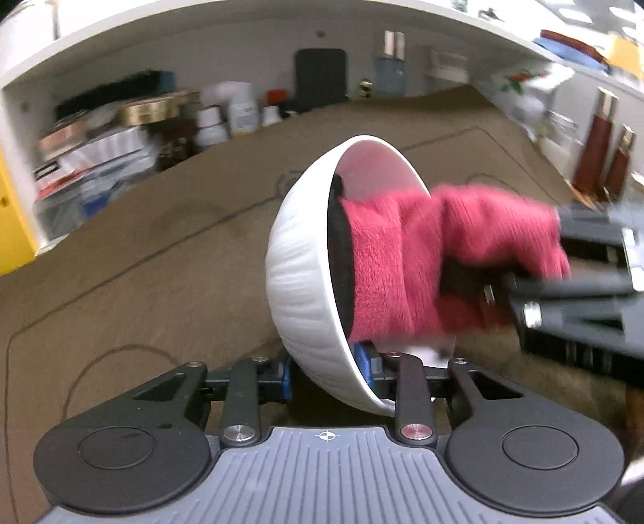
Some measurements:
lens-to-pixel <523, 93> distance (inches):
15.1
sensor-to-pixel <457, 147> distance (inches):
13.7
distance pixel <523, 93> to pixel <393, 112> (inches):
11.3
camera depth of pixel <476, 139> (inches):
14.4
